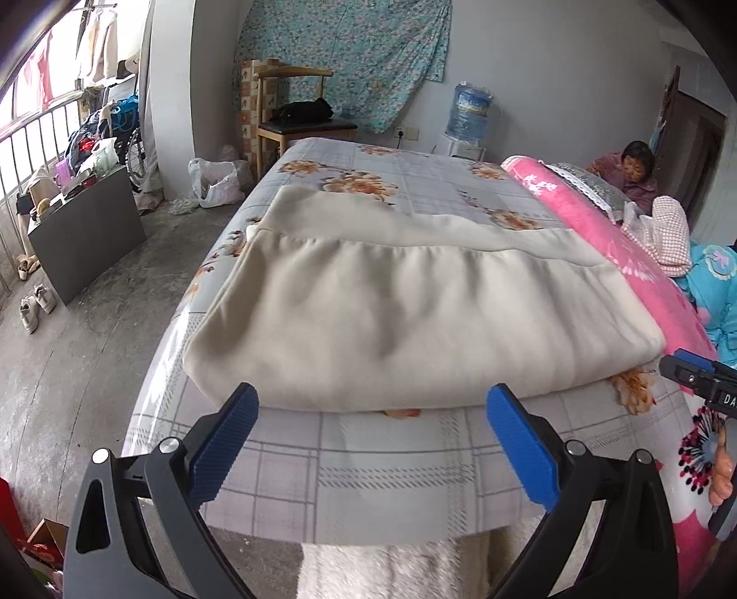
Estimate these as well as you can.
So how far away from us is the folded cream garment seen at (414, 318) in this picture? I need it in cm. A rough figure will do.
21 cm
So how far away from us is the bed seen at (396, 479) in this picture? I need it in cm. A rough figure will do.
15 cm
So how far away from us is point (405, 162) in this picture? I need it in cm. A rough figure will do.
57 cm
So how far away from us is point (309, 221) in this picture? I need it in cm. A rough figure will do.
27 cm
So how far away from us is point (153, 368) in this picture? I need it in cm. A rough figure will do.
18 cm
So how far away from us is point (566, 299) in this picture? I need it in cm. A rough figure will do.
24 cm
